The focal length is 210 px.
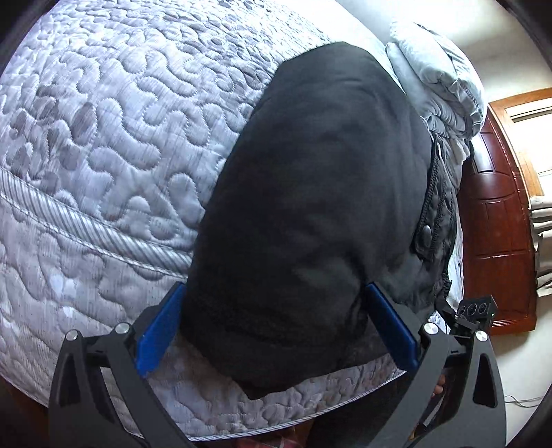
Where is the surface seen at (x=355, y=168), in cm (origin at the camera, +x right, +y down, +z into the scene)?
(3.9, -2.9, 9.8)

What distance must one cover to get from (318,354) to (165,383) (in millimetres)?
98

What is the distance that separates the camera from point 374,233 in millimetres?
108

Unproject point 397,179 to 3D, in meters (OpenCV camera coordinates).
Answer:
(0.075, -0.030, 0.116)

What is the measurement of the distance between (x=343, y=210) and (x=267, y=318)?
0.205ft

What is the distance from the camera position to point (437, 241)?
0.592 feet

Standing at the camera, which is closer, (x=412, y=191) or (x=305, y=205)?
(x=305, y=205)

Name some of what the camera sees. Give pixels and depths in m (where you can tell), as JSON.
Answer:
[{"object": "quilted grey mattress", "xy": [103, 138]}, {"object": "black pants", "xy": [311, 193], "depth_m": 0.094}, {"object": "dark wooden cabinet", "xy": [497, 224]}]

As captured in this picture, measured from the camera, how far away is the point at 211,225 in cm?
10.3

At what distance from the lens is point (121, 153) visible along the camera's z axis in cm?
9.7

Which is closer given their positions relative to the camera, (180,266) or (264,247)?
(264,247)

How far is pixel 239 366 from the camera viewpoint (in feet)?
0.31

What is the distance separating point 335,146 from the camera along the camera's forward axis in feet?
0.32

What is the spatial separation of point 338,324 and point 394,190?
0.09m

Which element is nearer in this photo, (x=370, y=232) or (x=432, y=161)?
(x=370, y=232)

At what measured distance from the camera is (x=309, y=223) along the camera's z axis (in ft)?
0.31

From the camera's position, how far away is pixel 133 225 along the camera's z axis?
0.333 ft

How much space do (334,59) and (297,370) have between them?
20.3 cm
